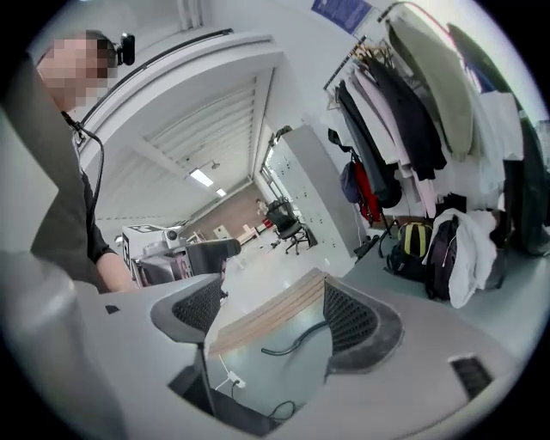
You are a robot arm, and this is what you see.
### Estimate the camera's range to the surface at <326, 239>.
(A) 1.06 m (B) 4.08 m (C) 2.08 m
(C) 2.08 m

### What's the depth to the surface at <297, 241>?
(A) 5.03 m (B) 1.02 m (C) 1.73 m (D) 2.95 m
(D) 2.95 m

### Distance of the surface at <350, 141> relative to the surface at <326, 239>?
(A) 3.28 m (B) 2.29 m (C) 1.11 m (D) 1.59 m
(D) 1.59 m

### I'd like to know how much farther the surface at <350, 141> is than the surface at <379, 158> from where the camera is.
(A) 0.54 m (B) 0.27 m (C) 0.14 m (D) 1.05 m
(B) 0.27 m

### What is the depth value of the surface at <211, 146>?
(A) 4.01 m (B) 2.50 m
(B) 2.50 m

